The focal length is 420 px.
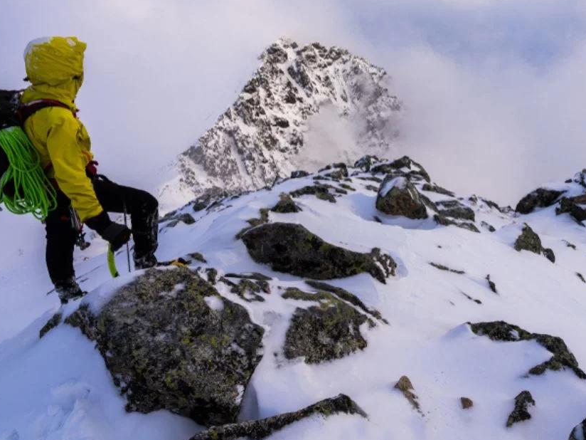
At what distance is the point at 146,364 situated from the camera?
3.74 meters

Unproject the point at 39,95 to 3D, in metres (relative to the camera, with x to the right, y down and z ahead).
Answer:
(-2.68, -1.31, 4.53)

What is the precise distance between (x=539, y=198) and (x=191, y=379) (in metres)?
30.2

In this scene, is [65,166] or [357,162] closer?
[65,166]

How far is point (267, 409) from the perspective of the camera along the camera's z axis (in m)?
3.81

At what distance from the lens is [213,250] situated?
800 centimetres

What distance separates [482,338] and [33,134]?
19.6ft

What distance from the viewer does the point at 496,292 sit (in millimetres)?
9970

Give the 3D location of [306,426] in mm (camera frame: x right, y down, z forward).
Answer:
(109, 1686, 3464)

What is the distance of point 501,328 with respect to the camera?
5.92 metres

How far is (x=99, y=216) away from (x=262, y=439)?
2831mm

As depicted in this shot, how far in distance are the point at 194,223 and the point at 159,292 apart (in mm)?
14312

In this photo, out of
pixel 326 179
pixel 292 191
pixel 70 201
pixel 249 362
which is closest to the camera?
pixel 249 362

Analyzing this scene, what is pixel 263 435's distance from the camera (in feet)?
11.0

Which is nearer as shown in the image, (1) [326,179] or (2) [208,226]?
(2) [208,226]

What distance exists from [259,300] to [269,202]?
861 cm

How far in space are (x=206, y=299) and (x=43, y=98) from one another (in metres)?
2.73

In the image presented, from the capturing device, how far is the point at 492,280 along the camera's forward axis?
10620 mm

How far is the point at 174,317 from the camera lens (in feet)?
13.1

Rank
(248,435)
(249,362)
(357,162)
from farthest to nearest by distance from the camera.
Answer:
(357,162)
(249,362)
(248,435)

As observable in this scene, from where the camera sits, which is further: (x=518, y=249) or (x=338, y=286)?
(x=518, y=249)

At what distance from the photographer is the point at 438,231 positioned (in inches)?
547

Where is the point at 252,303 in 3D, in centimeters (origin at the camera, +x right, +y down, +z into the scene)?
(-44, 93, 472)
